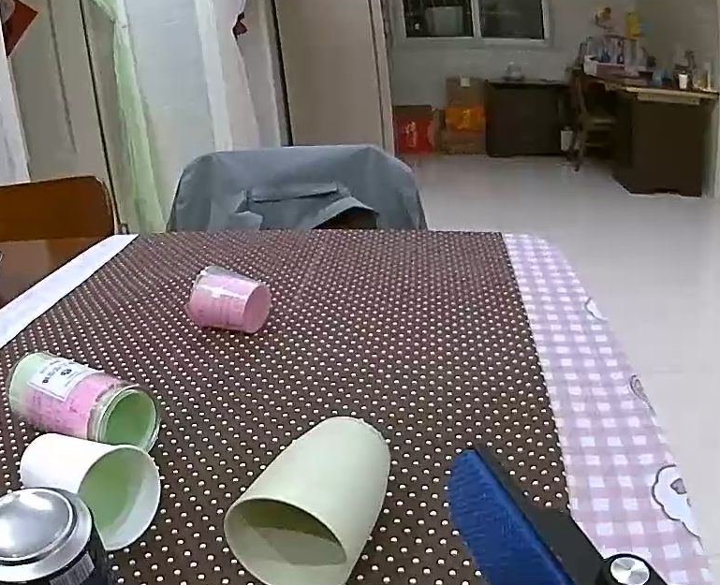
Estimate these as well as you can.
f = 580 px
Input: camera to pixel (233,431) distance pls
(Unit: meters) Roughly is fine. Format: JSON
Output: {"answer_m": 0.5}
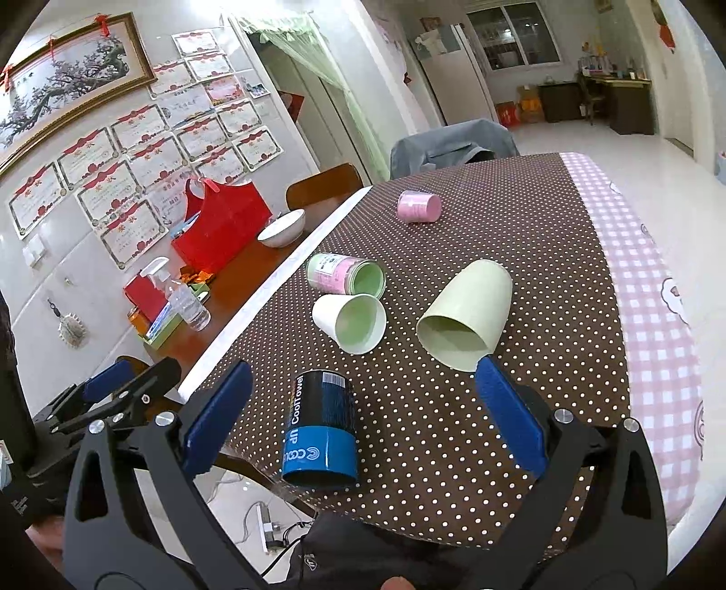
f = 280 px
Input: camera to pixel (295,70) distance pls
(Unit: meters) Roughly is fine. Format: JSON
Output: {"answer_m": 2.0}
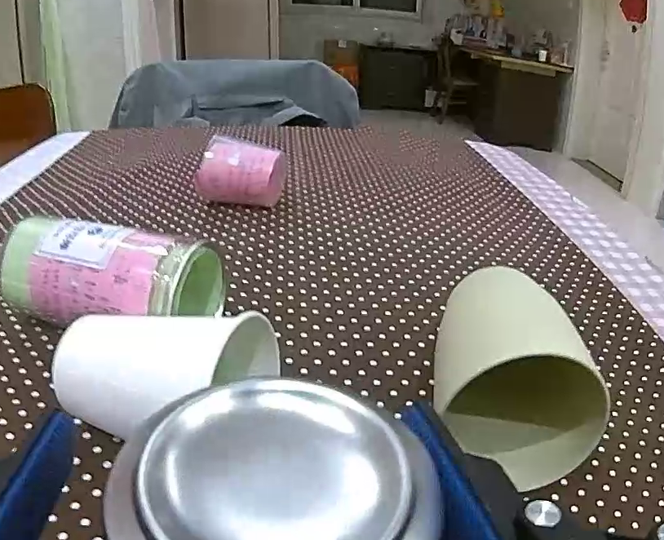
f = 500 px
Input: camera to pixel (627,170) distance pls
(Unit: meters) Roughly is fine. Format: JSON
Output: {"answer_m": 3.0}
